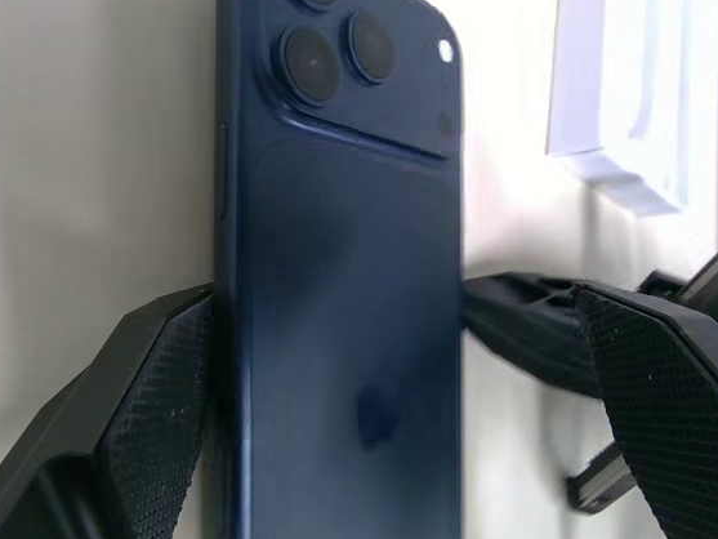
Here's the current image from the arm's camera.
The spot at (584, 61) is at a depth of 19.7 centimeters.
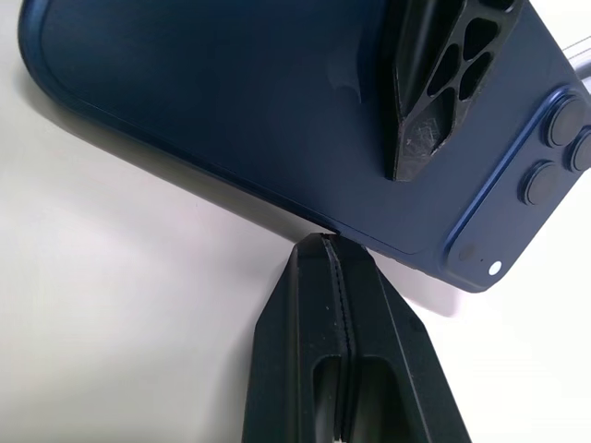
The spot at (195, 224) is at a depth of 9.1 centimeters.
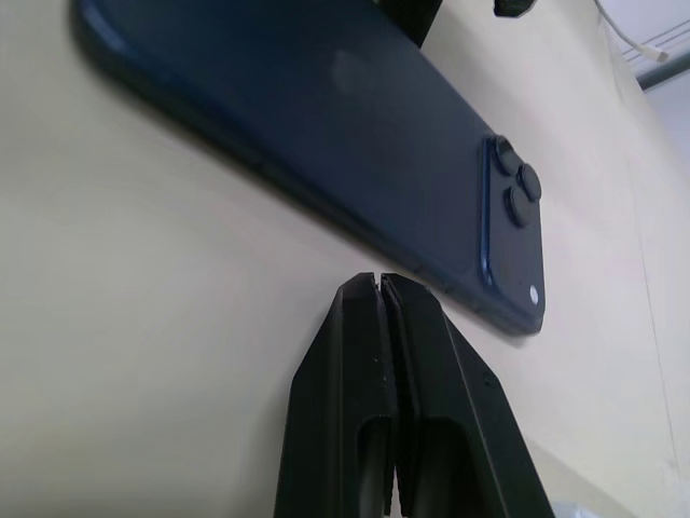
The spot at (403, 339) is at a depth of 6.8 centimeters.
